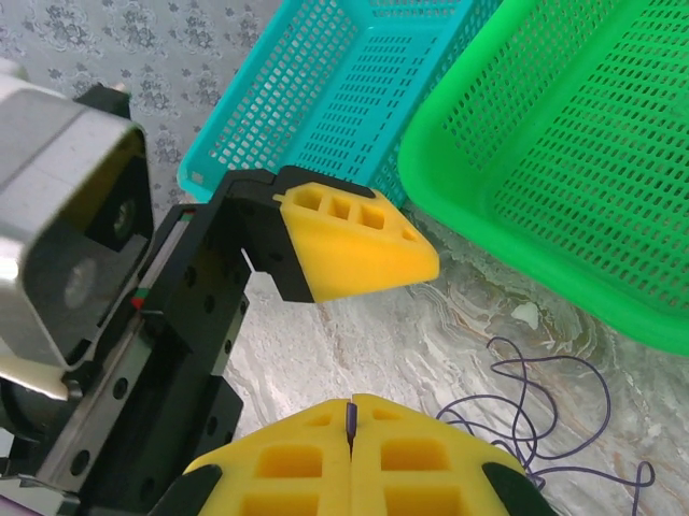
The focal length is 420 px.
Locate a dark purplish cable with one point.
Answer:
(352, 420)

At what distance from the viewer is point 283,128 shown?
0.534 meters

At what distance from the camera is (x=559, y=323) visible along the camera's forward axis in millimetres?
308

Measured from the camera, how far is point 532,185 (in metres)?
0.354

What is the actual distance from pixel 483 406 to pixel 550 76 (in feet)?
0.940

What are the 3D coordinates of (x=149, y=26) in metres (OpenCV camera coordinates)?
(-0.276, -0.326, 0.583)

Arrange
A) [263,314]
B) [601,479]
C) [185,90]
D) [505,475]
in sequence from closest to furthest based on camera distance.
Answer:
[505,475] → [601,479] → [263,314] → [185,90]

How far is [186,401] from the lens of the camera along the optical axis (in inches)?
5.38

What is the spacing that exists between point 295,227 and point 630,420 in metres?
0.255

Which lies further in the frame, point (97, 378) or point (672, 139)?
point (672, 139)

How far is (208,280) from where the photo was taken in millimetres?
144

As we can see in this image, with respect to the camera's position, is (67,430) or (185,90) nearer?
(67,430)

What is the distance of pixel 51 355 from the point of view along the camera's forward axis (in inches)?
3.61

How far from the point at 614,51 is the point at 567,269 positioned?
0.832 ft

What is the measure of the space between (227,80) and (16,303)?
2.286 ft

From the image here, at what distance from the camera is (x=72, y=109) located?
8.1 cm

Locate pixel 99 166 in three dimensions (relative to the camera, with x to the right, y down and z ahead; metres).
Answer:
(-0.048, -0.018, 0.081)

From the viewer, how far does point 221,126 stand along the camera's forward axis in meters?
0.484
